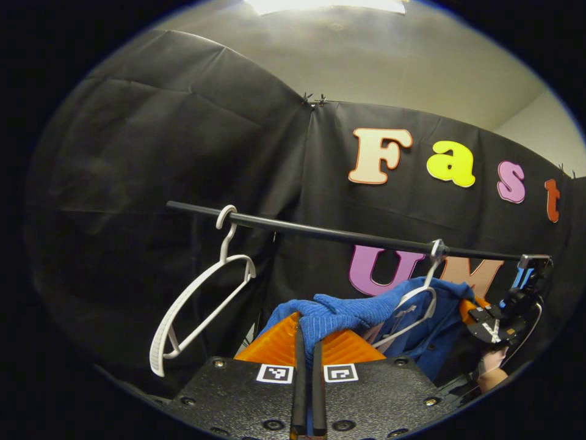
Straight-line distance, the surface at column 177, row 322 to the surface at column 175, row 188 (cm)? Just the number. 48
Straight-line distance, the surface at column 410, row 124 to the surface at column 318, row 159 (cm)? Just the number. 50
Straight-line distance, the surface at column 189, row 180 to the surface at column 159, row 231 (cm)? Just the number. 18
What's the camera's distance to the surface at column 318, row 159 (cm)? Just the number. 92
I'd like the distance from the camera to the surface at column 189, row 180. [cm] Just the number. 49
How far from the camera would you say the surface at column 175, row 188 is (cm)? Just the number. 45
